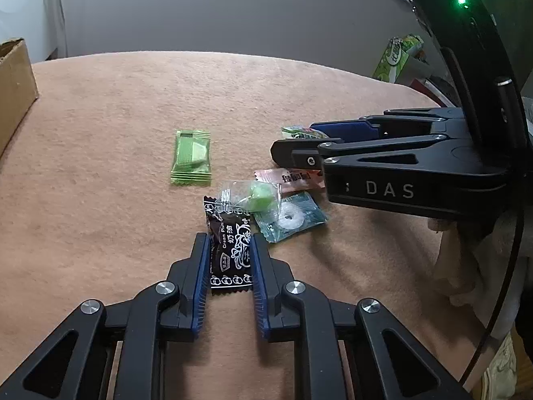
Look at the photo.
object width the green ribbed packet near 191,157:
0.023 metres
the tan blanket near 106,134 depth estimate:
0.164 metres
depth reading for the black candy wrapper near 230,251:
0.119 metres
